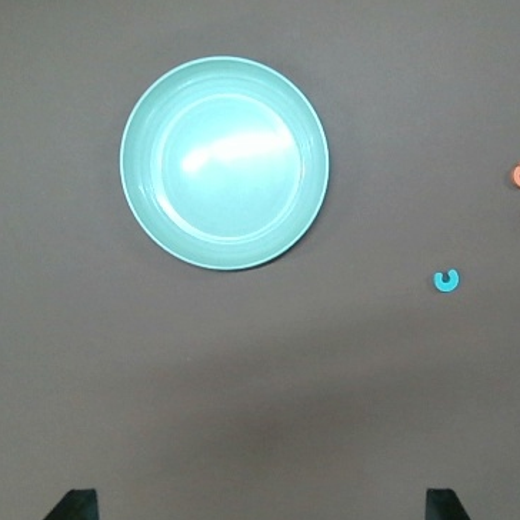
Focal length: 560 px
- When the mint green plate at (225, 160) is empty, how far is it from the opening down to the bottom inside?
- 19 mm
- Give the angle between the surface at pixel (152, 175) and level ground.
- 22 degrees
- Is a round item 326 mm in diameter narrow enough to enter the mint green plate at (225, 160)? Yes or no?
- no
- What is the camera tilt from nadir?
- 5 degrees
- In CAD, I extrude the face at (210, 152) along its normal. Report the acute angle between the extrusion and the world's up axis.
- 1 degree
